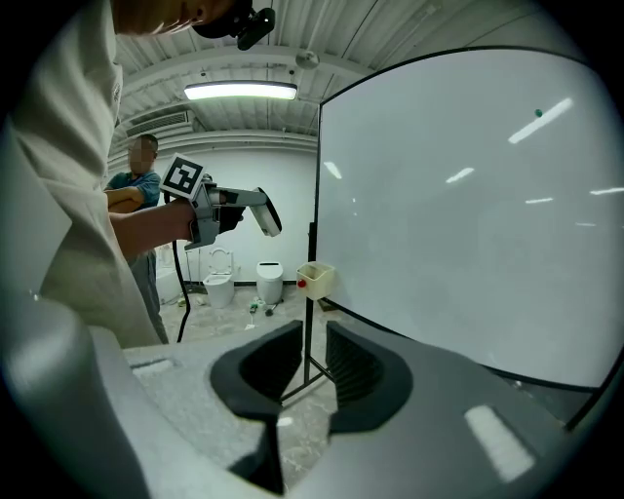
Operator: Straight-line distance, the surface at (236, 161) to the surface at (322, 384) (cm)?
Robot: Around 317.3 centimeters.
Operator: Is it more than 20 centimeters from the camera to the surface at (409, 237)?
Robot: yes
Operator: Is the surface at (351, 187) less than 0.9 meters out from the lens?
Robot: yes
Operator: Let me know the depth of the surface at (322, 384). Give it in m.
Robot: 0.895 meters, roughly.
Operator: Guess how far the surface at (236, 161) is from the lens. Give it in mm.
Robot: Maybe 2154 millimeters.
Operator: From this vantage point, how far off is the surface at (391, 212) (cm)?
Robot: Around 37.5 centimeters.
